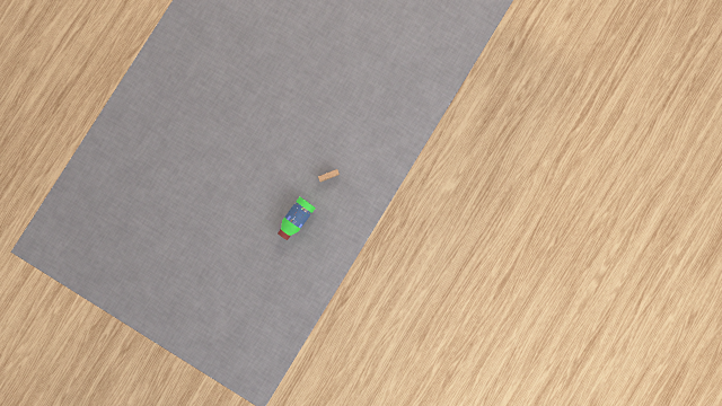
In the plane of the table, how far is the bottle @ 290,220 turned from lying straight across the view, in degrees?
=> 54
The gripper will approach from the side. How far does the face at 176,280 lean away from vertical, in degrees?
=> 90
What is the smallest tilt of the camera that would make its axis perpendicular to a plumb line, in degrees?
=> 87
